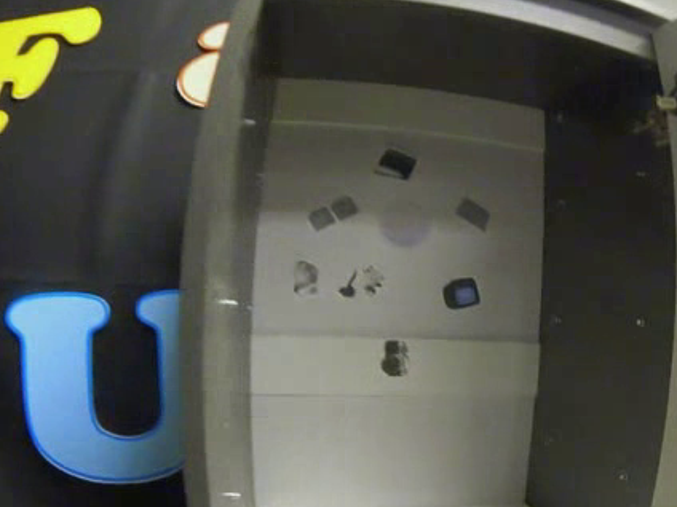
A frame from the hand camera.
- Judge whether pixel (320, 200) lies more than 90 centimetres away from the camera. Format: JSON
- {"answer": false}
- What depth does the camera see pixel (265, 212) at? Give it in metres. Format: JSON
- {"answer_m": 0.632}
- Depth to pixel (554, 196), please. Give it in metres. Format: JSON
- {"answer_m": 0.631}
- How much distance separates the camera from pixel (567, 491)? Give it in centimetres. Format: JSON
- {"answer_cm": 47.2}
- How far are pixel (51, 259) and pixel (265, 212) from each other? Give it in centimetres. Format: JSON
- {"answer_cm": 33.9}
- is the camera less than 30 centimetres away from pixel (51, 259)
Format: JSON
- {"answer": false}
